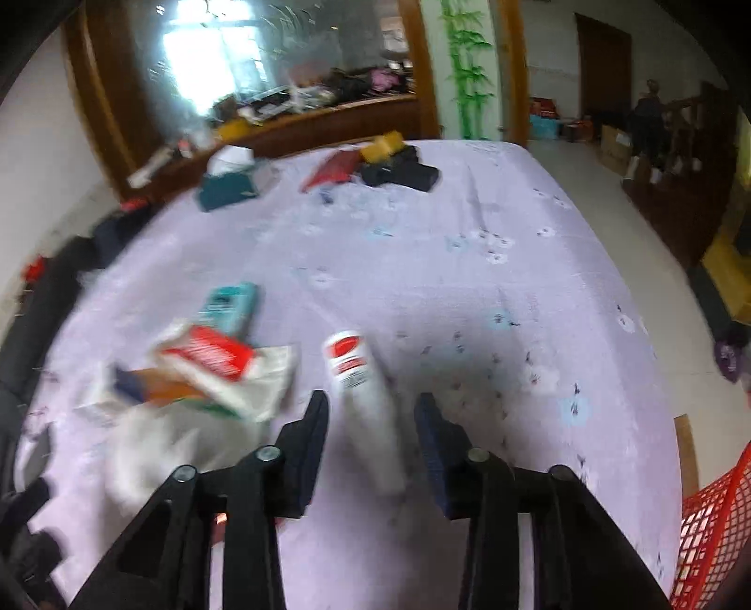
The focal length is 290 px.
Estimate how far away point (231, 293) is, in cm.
24.5
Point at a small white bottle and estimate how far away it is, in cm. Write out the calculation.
Location: (361, 390)
Edges: (347, 421), (394, 403)
Apparent span = sqrt((394 - 347)^2 + (421 - 403)^2) = 50 px
True span: about 2.7 cm
Distance from the camera = focal length * true span / apparent span = 290 * 2.7 / 50 = 15.7 cm
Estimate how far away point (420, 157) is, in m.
0.42
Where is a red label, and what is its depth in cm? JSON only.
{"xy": [225, 356], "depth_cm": 18.3}
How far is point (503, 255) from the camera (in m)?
0.23
